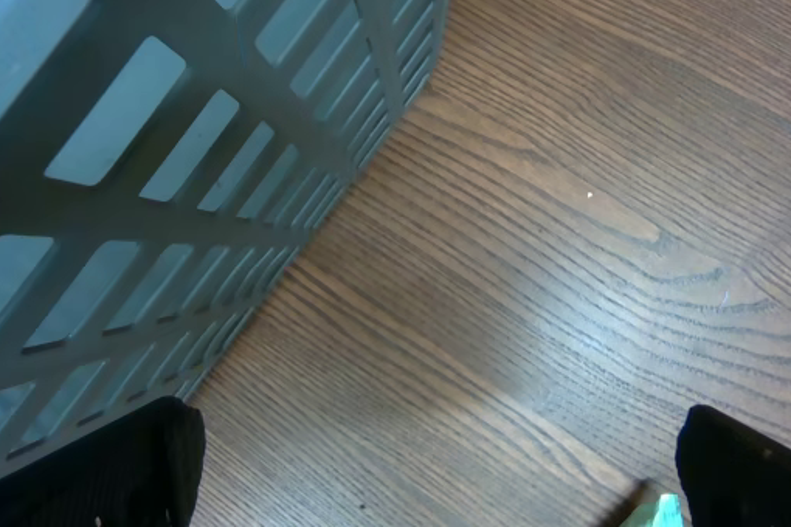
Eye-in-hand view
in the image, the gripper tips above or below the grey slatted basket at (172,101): below
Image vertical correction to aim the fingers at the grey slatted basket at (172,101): up
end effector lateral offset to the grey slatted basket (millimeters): 51 left
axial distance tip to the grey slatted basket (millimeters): 32
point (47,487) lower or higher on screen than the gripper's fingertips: lower
